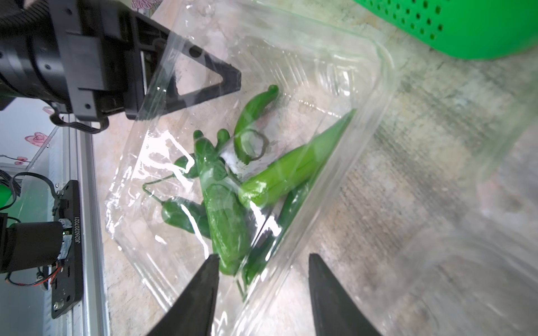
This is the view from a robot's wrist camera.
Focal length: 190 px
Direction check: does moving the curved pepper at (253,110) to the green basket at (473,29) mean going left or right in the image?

right

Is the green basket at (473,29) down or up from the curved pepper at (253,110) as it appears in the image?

up

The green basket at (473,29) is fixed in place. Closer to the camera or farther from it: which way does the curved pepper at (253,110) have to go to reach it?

closer

